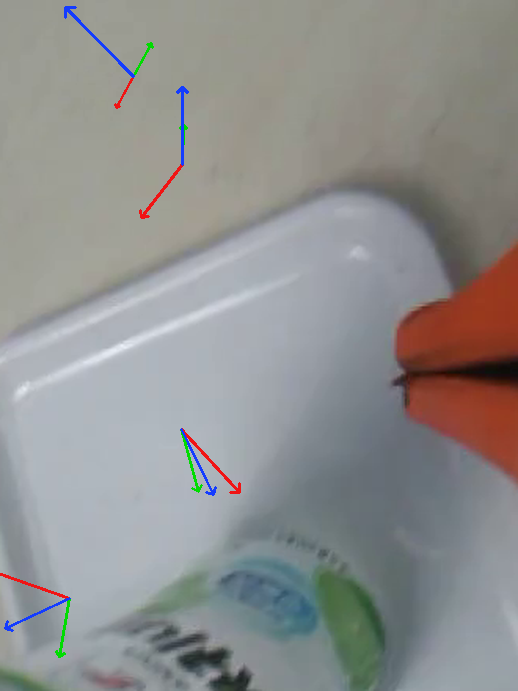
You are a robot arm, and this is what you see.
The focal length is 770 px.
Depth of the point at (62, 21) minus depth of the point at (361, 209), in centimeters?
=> 6.2 centimeters.
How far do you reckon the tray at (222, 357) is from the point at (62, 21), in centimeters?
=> 15.2 centimeters.
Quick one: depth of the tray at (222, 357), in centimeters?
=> 27.7 centimeters.
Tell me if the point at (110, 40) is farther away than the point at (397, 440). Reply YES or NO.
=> YES.
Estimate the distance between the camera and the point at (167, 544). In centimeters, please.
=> 28.3 centimeters.
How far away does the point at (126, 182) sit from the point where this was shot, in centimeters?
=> 29.8 centimeters.
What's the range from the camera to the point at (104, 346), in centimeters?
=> 29.7 centimeters.
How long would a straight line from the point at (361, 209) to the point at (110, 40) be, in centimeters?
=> 12.7 centimeters.
